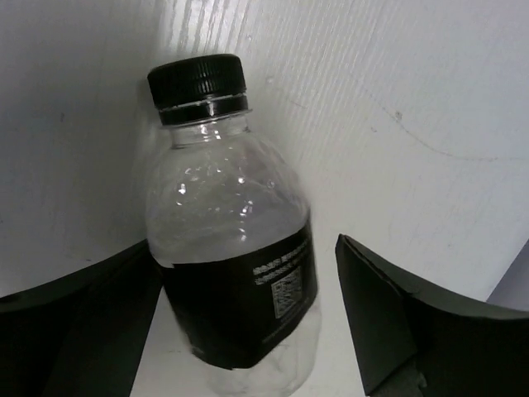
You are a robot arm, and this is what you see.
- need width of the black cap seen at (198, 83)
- Approximately 0.7in.
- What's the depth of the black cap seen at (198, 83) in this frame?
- Approximately 3.7in.
